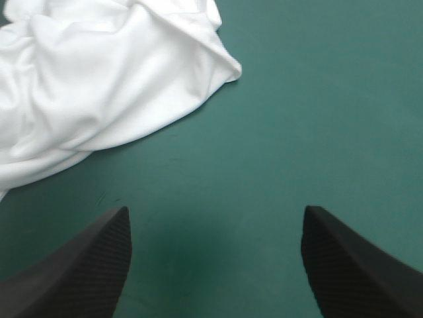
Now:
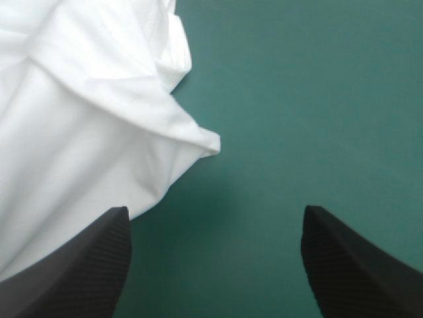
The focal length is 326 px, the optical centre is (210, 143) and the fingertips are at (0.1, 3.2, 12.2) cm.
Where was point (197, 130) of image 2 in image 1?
[226, 52]
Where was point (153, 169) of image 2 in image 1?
[199, 76]
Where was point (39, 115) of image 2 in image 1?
[139, 31]
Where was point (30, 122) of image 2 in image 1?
[134, 34]
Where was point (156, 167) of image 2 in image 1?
[201, 75]
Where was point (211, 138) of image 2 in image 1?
[235, 61]
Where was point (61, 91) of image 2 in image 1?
[152, 18]
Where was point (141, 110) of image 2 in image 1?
[195, 29]
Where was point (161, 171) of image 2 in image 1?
[204, 78]
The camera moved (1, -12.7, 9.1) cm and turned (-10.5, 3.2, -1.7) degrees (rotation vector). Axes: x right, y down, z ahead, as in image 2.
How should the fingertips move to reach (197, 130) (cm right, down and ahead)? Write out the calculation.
Match in image 1: (226, 52)
Lens distortion: small
Corrected for the turn = (226, 52) rotated by (10.5, -3.2, 1.7) degrees = (212, -16)
Parallax in y = -16 − 130 = -146 px
Pixels from centre = -16 − 143 = -159 px
Depth = (focal length × move down − pixels from centre × move ahead) ÷ parallax = (326 × (-12.7) − (-159) × 9.1) ÷ (-146) = (-4140.2 − (-1446.9)) ÷ (-146) = -2693.3 ÷ (-146) = 18.4 cm
Right of the camera = (x − centre x) × depth ÷ focal length = (197 − 210) × 18.4 ÷ 326 = -0.7 cm
Down from the camera = (y − centre y) × depth ÷ focal length = (130 − 143) × 18.4 ÷ 326 = -0.7 cm
Offset = (right, down, depth) − fingertips = (-0.7, -0.7, 18.4) − (0.1, 3.2, 12.2) = (-0.8, -3.9, 6.2) cm
Between the fingers? no
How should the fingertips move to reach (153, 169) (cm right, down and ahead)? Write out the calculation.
Match in image 1: (199, 76)
Lens distortion: small
Corrected for the turn = (199, 76) rotated by (10.5, -3.2, 1.7) degrees = (183, 10)
Parallax in y = 10 − 169 = -159 px
Pixels from centre = 10 − 143 = -133 px
Depth = (focal length × move down − pixels from centre × move ahead) ÷ parallax = (326 × (-12.7) − (-133) × 9.1) ÷ (-159) = (-4140.2 − (-1210.3)) ÷ (-159) = -2929.9 ÷ (-159) = 18.4 cm
Right of the camera = (x − centre x) × depth ÷ focal length = (153 − 210) × 18.4 ÷ 326 = -3.2 cm
Down from the camera = (y − centre y) × depth ÷ focal length = (169 − 143) × 18.4 ÷ 326 = 1.5 cm
Offset = (right, down, depth) − fingertips = (-3.2, 1.5, 18.4) − (0.1, 3.2, 12.2) = (-3.3, -1.7, 6.2) cm
Between the fingers? no
